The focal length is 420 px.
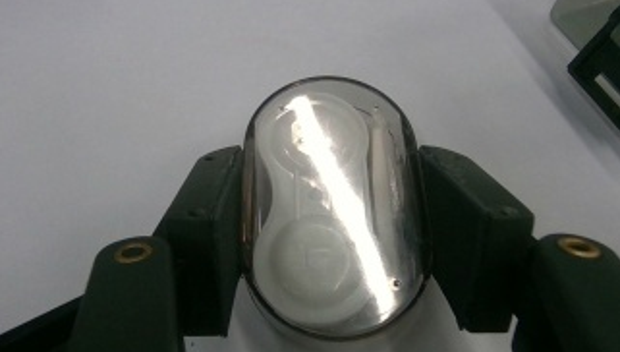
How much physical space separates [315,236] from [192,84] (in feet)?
0.24

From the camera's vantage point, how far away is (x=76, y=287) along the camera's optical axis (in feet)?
0.34

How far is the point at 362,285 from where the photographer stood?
8.2cm

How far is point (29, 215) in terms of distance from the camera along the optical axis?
11.3cm

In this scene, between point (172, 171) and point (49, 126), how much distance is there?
43mm

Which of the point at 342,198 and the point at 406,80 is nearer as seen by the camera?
the point at 342,198

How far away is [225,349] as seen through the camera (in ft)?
0.32

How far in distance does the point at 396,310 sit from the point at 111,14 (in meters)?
0.14

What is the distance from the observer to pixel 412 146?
0.10 meters

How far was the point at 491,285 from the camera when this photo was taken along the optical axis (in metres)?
0.07

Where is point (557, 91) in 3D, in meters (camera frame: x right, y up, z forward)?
(0.076, 0.026, 0.131)

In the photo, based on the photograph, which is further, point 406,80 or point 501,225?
point 406,80

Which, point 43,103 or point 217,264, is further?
point 43,103

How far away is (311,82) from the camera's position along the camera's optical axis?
9.8 centimetres

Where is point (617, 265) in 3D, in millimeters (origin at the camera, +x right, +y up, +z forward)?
(47, -14, 65)

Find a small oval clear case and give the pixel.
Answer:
(331, 209)

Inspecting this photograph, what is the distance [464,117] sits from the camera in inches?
5.00

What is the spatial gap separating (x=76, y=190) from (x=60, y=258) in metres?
0.02
